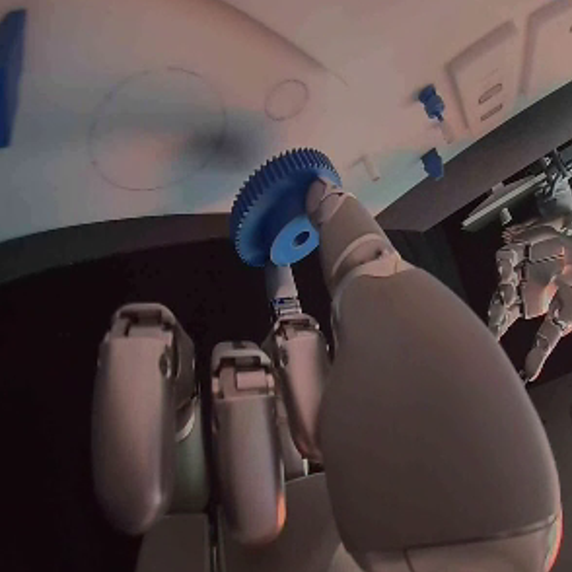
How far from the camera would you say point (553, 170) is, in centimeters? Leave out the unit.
82.8

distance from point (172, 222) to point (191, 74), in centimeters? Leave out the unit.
10.0

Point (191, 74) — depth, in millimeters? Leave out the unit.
92

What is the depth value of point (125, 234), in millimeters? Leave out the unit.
163

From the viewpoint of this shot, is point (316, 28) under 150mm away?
Yes

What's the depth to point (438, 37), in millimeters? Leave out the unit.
106

